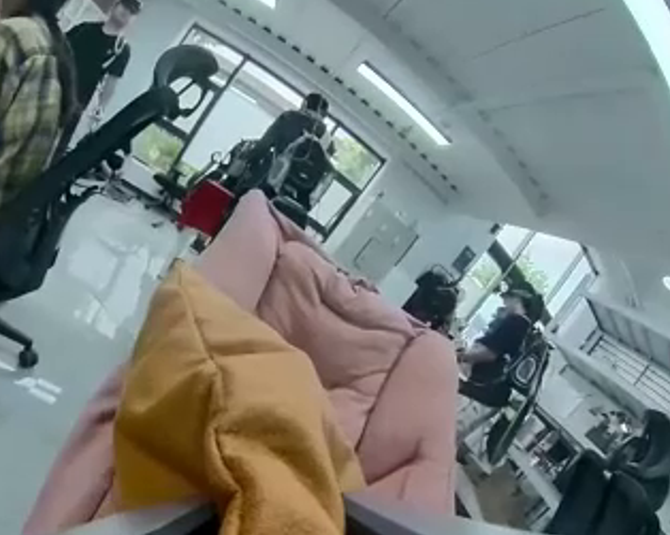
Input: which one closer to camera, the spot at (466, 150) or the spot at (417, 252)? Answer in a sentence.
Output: The spot at (466, 150) is nearer the lens.
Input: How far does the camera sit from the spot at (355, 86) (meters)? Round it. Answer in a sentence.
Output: It's 4.4 m away.
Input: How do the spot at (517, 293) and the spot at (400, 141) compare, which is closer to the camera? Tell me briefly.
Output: Closer: the spot at (517, 293)
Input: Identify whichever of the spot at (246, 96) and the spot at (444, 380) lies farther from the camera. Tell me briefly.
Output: The spot at (246, 96), I'd say.
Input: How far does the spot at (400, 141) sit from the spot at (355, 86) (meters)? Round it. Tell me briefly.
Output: Straight line: 1.0 m.
